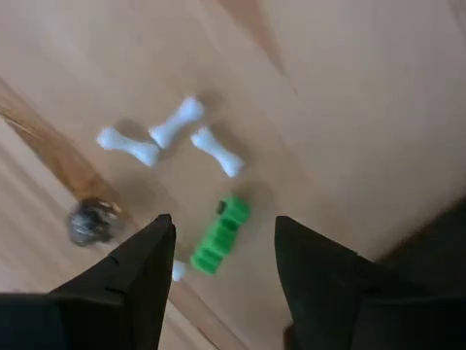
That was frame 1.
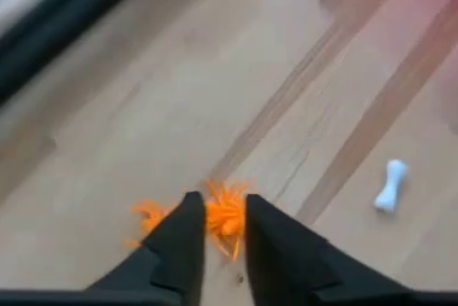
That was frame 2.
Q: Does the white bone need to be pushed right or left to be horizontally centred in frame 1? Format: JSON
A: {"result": "right"}
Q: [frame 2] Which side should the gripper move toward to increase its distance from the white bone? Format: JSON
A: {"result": "left"}
